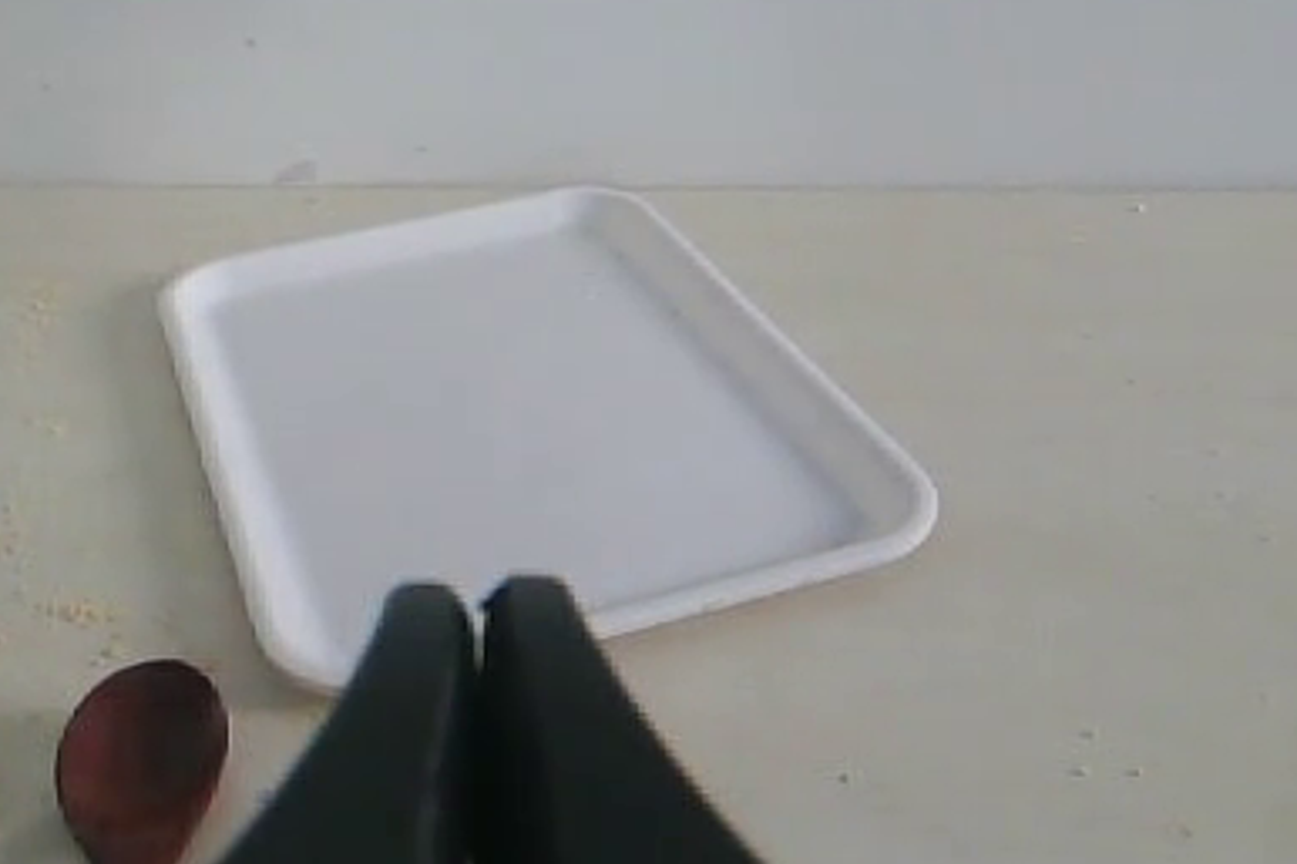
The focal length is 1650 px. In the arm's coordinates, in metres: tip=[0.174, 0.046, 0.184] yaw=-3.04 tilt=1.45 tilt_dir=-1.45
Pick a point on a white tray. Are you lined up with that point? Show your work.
White tray: pixel (529, 384)
Going straight down, the gripper lands: below the picture
Error right in the picture ≈ -0.003 m
Error up in the picture ≈ 0.386 m
Picture right, in the arm's axes = (cos(yaw), sin(yaw)) = (cos(-3.04), sin(-3.04)) = (-0.995, -0.101)
Picture up, in the arm's axes = (-sin(yaw), cos(yaw)) = (0.101, -0.995)
Move = error right × picture right + error up × picture up = -0.003 × (-0.995, -0.101) + 0.386 × (0.101, -0.995) = (0.042, -0.384) m
New position = tip + move = (0.174, 0.046) + (0.042, -0.384) = (0.216, -0.338) m
Distance to move = √(0.042² + (-0.384)²) = 0.386 m
Lined up (within 0.02 m)? 0.386 ≥ 0.02, so no
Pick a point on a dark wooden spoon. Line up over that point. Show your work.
Dark wooden spoon: pixel (139, 761)
Going straight down, the gripper lands: below the picture
Error right in the picture ≈ -0.100 m
Error up in the picture ≈ 0.207 m
Picture right, in the arm's axes = (cos(yaw), sin(yaw)) = (cos(-3.04), sin(-3.04)) = (-0.995, -0.101)
Picture up, in the arm's axes = (-sin(yaw), cos(yaw)) = (0.101, -0.995)
Move = error right × picture right + error up × picture up = -0.100 × (-0.995, -0.101) + 0.207 × (0.101, -0.995) = (0.120, -0.196) m
New position = tip + move = (0.174, 0.046) + (0.120, -0.196) = (0.294, -0.150) m
Distance to move = √(0.120² + (-0.196)²) = 0.230 m
Already lined up (within 0.02 m)? 0.230 ≥ 0.02, so no
